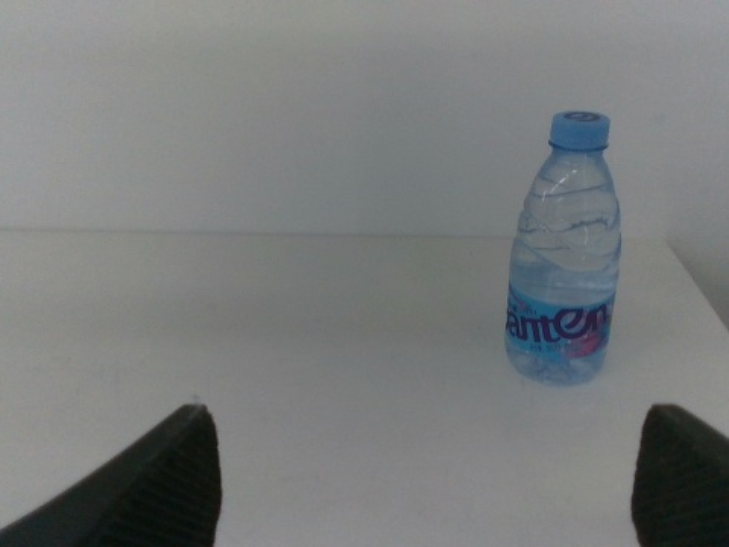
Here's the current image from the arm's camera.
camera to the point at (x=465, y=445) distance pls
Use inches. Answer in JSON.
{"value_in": 16}

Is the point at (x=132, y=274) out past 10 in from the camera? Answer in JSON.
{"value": true}

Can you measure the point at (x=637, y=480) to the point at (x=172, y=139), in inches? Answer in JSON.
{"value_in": 23}

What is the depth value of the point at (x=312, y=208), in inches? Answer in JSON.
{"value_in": 26}

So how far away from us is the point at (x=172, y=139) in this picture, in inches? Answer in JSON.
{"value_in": 25}

